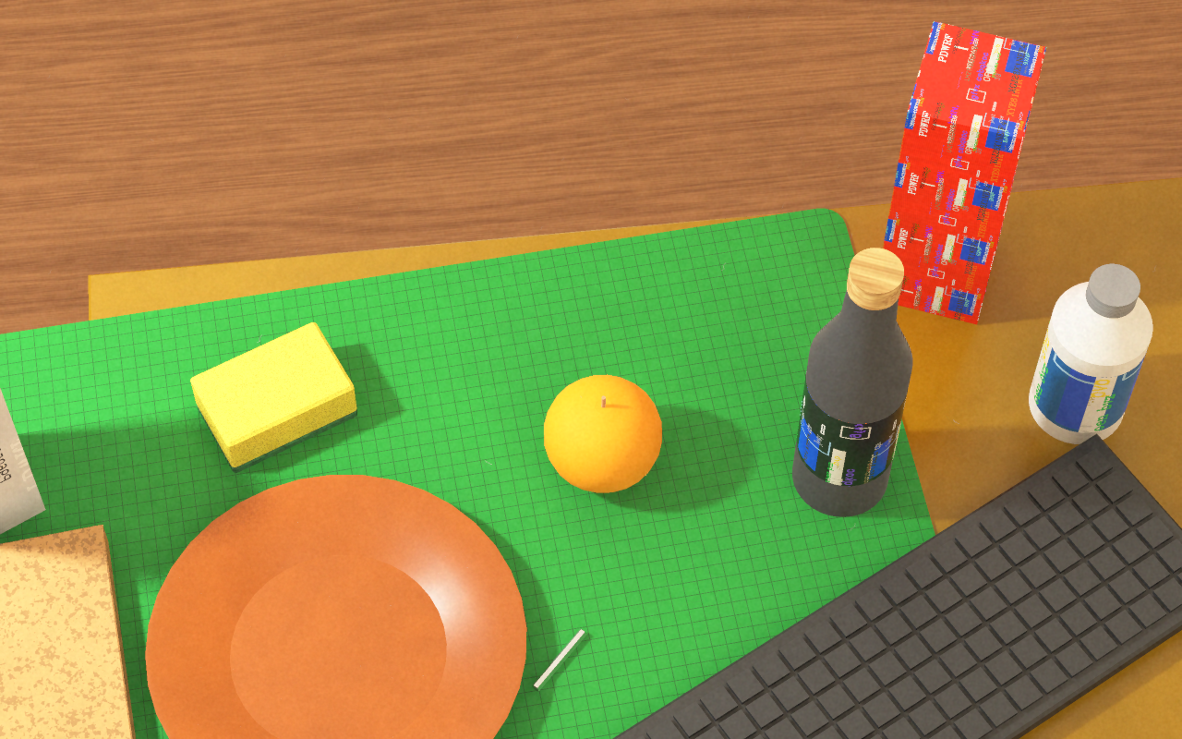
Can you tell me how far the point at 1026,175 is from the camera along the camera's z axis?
269.2 centimetres

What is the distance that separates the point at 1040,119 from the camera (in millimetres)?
2730

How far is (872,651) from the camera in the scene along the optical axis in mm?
1533

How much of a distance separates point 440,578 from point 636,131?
1221mm

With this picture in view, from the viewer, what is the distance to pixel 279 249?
264.1 cm

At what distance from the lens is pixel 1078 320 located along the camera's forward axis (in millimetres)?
1544

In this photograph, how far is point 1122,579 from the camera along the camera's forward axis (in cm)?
155.8

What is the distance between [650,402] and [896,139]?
1.198m

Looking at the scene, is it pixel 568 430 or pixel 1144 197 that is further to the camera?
pixel 1144 197

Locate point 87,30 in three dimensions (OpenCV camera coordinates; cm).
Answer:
(-54.2, -36.5, 278.6)

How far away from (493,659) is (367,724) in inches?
3.27

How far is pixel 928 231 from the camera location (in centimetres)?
160.2

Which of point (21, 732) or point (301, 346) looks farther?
point (301, 346)

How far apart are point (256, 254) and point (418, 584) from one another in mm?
1122

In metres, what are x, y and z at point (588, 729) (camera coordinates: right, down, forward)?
(-0.001, 0.212, 1.525)

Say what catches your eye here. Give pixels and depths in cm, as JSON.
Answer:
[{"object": "plate", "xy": [337, 620], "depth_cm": 155.6}]

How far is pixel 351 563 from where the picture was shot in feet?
5.172
